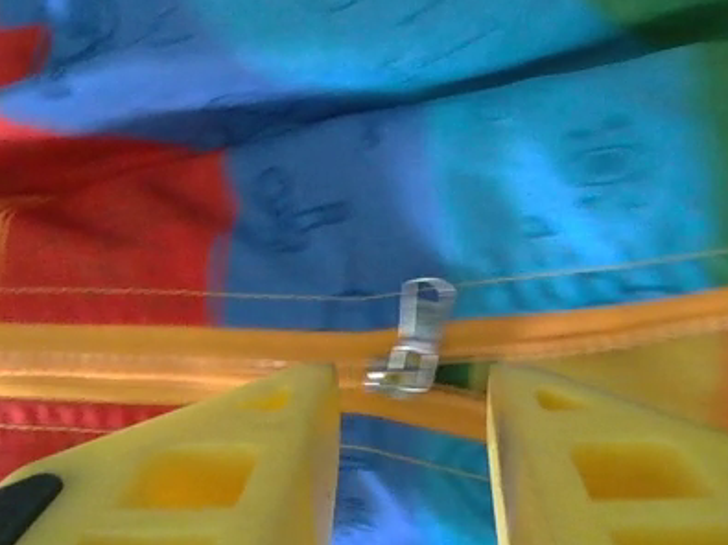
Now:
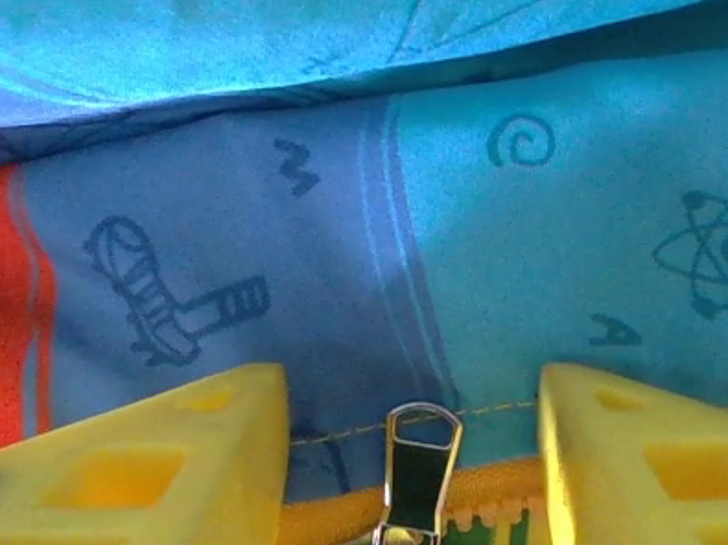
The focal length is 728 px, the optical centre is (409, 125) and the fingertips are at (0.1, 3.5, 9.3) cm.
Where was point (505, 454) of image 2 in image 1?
[483, 312]
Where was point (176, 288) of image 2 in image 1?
[299, 204]
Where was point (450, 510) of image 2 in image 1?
[446, 346]
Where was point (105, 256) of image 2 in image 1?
[264, 187]
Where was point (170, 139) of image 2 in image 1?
[311, 129]
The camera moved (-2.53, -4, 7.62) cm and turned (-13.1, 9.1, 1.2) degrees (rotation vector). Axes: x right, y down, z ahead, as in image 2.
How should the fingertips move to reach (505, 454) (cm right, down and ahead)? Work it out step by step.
In image 1: (483, 312)
Lens distortion: small
With the camera's turn undone = (483, 312) rotated by (13.1, -9.1, -1.2) degrees = (368, 141)
Shift in y = 141 - 454 = -313 px
Pixels from centre = 141 - 125 = 16 px
Depth = (focal length · move down - pixels from centre · move ahead) / shift = (728 · (-4) - 16 · 7.62) / (-313) = (-2912 - 121.92) / (-313) = -3033.92 / (-313) = 9.7 cm
Right of the camera = (x - centre x) · depth / focal length = (505 - 409) · 9.7 / 728 = 1.3 cm
Down from the camera = (y - centre y) · depth / focal length = (454 - 125) · 9.7 / 728 = 4.4 cm
Offset = (right, down, depth) - fingertips = (1.3, 4.4, 9.7) - (0.1, 3.5, 9.3) = (1.2, 0.9, 0.4) cm
Would the fingertips close on that exact spot? yes
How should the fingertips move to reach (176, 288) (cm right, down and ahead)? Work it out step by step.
In image 1: (299, 204)
Lens distortion: small
With the camera's turn undone = (299, 204) rotated by (13.1, -9.1, -1.2) degrees = (176, 40)
Shift in y = 40 - 288 = -248 px
Pixels from centre = 40 - 125 = -85 px
Depth = (focal length · move down - pixels from centre · move ahead) / shift = (728 · (-4) - (-85) · 7.62) / (-248) = (-2912 - (-647.7)) / (-248) = -2264.3 / (-248) = 9.1 cm
Right of the camera = (x - centre x) · depth / focal length = (176 - 409) · 9.1 / 728 = -2.9 cm
Down from the camera = (y - centre y) · depth / focal length = (288 - 125) · 9.1 / 728 = 2.0 cm
Offset = (right, down, depth) - fingertips = (-2.9, 2.0, 9.1) - (0.1, 3.5, 9.3) = (-3.0, -1.5, -0.2) cm
Would the fingertips close on that exact spot? maybe
